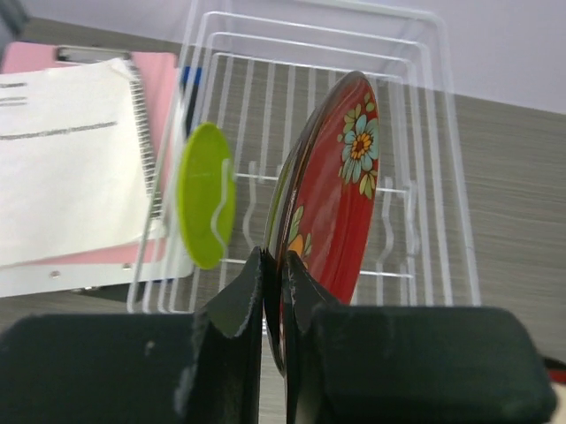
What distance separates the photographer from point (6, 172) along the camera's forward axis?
0.39 meters

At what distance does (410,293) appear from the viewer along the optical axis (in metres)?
0.42

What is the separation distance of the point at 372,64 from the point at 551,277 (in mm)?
382

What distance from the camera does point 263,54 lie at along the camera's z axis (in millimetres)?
512

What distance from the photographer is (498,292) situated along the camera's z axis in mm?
438

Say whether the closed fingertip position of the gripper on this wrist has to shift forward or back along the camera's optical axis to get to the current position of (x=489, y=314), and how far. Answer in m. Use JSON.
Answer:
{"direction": "back", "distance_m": 0.114}

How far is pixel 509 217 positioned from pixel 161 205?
46.3cm

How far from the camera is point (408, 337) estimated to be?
0.03m

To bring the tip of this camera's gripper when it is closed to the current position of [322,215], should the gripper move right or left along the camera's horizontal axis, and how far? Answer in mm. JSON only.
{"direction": "right", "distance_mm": 26}

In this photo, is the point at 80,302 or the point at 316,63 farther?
the point at 316,63

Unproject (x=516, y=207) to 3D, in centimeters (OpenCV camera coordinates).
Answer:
(32.7, -1.0, 48.4)

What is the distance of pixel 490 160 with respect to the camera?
50.6 cm

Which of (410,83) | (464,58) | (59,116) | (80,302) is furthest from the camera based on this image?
(410,83)

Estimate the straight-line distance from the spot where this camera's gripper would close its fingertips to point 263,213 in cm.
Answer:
29.0

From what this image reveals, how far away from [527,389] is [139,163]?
0.44 meters

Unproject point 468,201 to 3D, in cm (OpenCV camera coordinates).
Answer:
(25.6, -1.7, 47.8)

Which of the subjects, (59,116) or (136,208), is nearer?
(136,208)

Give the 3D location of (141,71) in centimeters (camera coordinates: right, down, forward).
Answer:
(-19.8, -19.8, 47.8)

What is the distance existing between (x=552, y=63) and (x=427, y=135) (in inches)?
7.55

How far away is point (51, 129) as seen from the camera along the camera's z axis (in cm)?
42.0

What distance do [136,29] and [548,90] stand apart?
24.65 inches

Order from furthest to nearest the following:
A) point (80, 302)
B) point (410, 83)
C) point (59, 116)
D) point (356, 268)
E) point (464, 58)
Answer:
point (410, 83) → point (464, 58) → point (59, 116) → point (80, 302) → point (356, 268)

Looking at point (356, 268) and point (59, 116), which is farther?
point (59, 116)

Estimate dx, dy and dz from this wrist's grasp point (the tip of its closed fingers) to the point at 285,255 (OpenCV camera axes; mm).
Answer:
(4, -3, -20)

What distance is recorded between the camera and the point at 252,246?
42.2 centimetres

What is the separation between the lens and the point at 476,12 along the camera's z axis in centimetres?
42.7

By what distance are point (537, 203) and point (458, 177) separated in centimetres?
12.2
